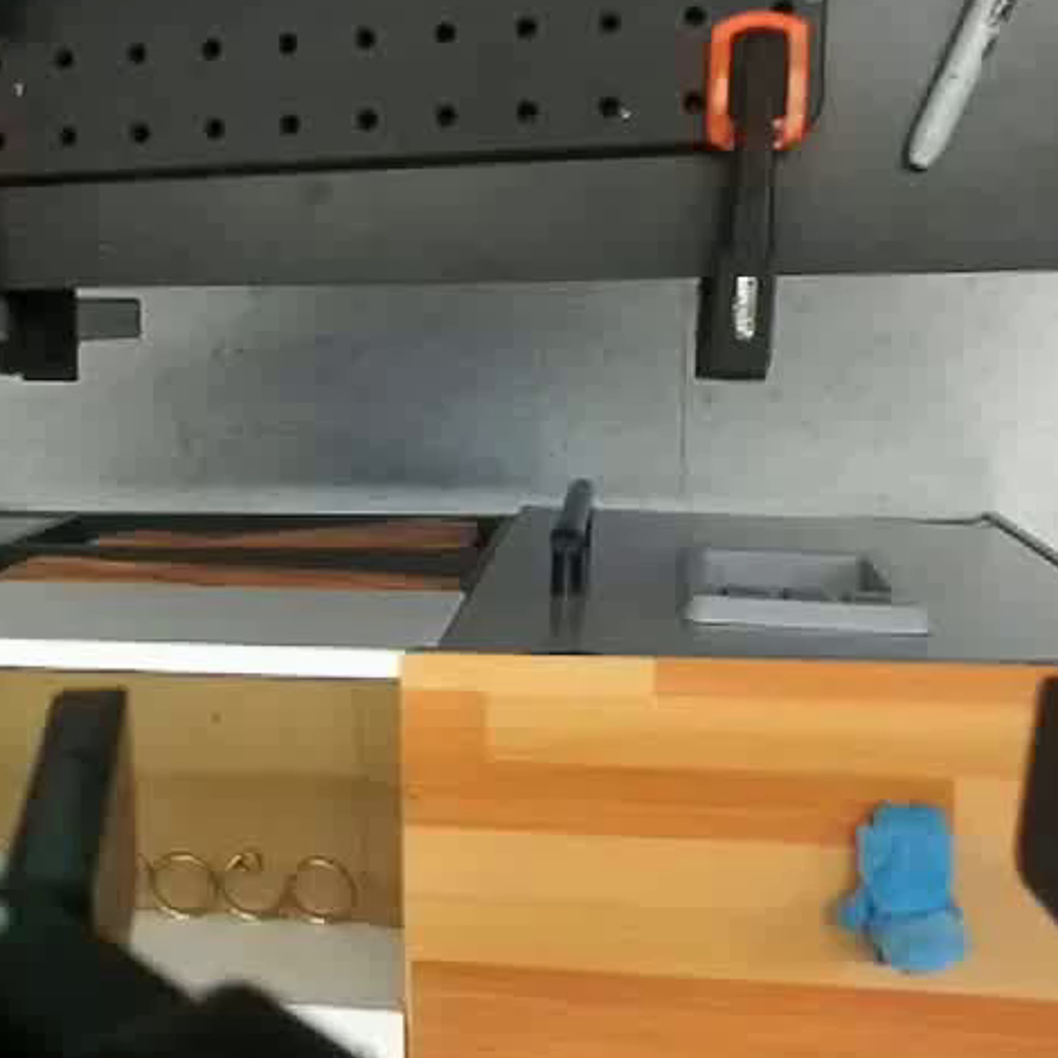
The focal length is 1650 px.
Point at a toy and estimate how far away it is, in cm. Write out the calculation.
Location: (908, 888)
Opposite edges: (902, 804), (902, 973)
Size in the image = 973 - 804 = 169 px
Real size: about 6.6 cm
Distance from the camera = focal length * real size / size in the image = 1650 * 6.6 / 169 = 64.4 cm
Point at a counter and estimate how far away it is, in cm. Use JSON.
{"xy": [608, 883], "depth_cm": 70.8}
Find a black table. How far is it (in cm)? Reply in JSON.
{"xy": [408, 214], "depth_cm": 70.7}
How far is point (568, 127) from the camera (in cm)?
68.1
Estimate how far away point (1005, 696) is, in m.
0.660
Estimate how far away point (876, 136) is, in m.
0.658
